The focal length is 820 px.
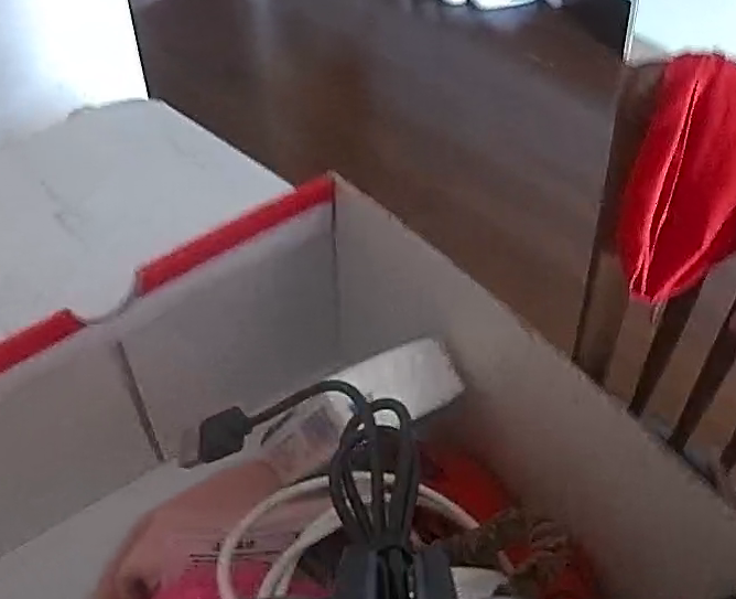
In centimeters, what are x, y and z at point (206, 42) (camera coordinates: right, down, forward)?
(-45.7, -73.0, 222.2)

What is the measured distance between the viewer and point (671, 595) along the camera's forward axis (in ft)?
0.83

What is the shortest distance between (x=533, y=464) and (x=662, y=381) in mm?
559

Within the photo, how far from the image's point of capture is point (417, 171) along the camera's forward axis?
175.9 cm

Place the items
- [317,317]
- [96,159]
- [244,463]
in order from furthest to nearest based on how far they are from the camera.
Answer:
[96,159], [317,317], [244,463]

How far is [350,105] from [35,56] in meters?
0.86

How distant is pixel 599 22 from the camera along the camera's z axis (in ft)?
7.12

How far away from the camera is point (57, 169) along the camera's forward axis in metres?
0.53

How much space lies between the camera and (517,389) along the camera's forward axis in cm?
28.4

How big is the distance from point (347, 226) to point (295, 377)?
0.09 m

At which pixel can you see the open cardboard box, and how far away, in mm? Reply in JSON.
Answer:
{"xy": [0, 493], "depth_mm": 305}

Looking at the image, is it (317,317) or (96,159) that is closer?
(317,317)

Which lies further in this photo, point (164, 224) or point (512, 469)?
point (164, 224)

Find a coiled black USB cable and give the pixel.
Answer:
(375, 471)

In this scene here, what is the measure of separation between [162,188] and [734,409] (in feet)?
1.90

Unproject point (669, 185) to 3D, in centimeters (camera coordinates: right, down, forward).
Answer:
(22.5, -8.8, 58.6)

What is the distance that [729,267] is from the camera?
0.69 meters

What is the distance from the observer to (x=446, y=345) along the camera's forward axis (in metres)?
0.31

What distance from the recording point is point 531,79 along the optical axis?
6.649 feet
